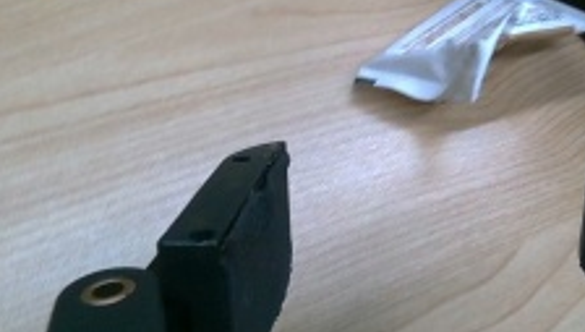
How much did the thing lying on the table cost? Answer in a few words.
Can't tell from the photo.
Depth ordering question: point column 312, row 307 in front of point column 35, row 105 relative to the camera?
Yes.
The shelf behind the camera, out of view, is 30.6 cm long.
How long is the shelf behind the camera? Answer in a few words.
30.6 cm long
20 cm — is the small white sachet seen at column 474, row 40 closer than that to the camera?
Yes.
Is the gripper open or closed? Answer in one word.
Open
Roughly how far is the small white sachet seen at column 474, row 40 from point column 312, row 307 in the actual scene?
8.2 cm.
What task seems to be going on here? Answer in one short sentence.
The gripper seems to be reaching to pick up a crinkled wrapper or packet.
